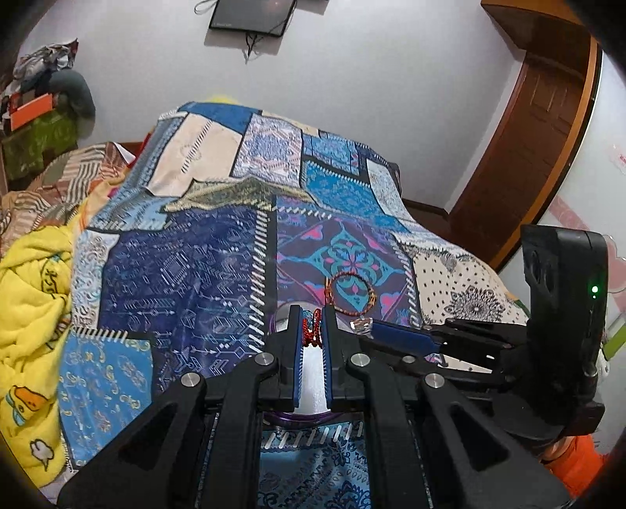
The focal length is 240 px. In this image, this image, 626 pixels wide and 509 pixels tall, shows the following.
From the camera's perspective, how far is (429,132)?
152.3 centimetres

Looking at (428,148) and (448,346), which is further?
(428,148)

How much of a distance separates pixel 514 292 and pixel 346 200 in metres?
1.083

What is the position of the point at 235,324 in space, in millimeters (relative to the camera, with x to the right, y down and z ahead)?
(-68, 63, 195)

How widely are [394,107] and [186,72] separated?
4.318 feet

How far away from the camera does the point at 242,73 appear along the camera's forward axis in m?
1.010

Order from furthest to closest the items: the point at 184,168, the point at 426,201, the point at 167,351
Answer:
the point at 426,201, the point at 184,168, the point at 167,351

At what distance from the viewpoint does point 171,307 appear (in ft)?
0.618

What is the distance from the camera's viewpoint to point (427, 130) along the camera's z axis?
150.6 centimetres

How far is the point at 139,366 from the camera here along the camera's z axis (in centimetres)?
16.5

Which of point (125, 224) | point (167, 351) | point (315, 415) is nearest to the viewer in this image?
point (315, 415)

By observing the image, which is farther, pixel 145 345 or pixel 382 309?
pixel 382 309

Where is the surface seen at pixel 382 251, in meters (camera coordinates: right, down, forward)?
(0.095, -0.001, 0.329)

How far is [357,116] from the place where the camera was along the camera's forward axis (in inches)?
53.44

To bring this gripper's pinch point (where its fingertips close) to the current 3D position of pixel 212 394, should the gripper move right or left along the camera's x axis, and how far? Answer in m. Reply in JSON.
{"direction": "left", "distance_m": 0.033}

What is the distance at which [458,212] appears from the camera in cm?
197.0

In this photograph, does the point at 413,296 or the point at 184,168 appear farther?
the point at 184,168

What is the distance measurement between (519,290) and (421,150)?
1.253 metres

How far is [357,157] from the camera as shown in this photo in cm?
73.9

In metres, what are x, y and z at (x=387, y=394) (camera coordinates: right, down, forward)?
(0.022, 0.043, 0.061)

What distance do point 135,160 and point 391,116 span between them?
1527 millimetres

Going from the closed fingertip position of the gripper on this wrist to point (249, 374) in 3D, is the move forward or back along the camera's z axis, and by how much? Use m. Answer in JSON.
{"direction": "back", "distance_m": 0.059}

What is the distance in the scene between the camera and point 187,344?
0.546ft

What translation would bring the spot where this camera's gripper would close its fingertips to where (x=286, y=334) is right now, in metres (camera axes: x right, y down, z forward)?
(-0.012, 0.000, -0.033)

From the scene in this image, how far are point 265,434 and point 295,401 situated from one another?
0.109 metres

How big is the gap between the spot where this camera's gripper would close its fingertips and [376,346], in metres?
0.044
